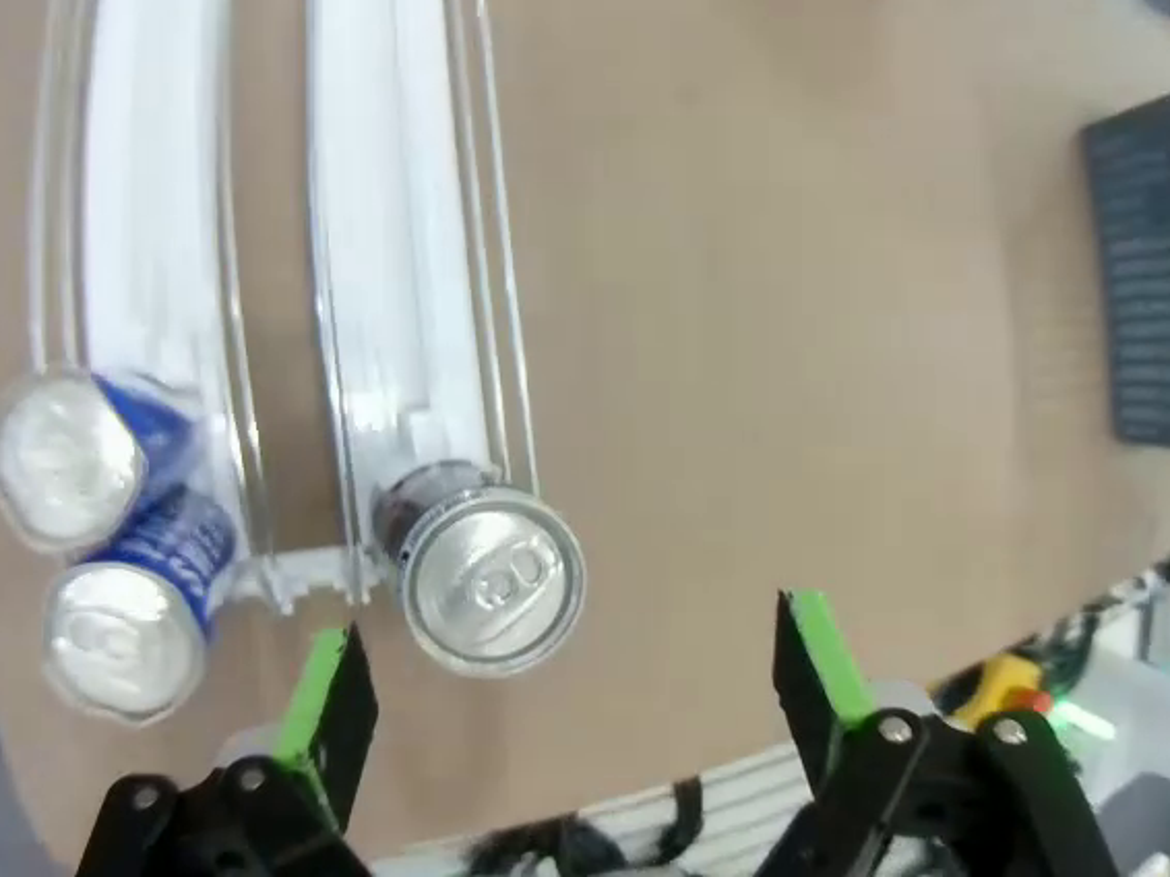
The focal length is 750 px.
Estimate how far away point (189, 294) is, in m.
0.317
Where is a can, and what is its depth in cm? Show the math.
Pixel: (488, 561)
Edges: (398, 599), (570, 530)
Size in pixels = sqrt((570 - 398)^2 + (599 - 530)^2) = 185 px
Real size ≈ 5.4 cm
Depth = focal length * real size / size in pixels = 750 * 5.4 / 185 = 21.9 cm
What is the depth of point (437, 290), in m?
0.348
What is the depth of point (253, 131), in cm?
32.7
